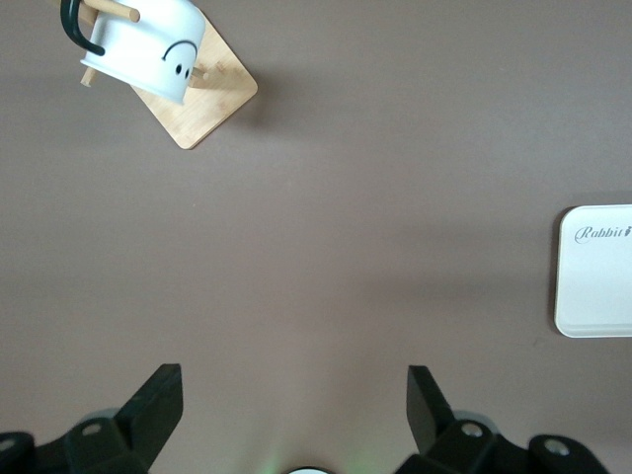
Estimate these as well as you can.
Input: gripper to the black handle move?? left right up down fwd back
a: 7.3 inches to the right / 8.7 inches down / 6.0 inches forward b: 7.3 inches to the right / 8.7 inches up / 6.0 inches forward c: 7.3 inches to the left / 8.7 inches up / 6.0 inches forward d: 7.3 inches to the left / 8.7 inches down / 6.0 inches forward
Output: c
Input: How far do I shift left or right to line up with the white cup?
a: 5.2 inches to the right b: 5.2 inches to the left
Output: b
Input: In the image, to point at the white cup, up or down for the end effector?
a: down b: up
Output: b
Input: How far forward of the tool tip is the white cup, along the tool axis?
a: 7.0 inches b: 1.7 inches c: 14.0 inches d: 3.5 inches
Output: a
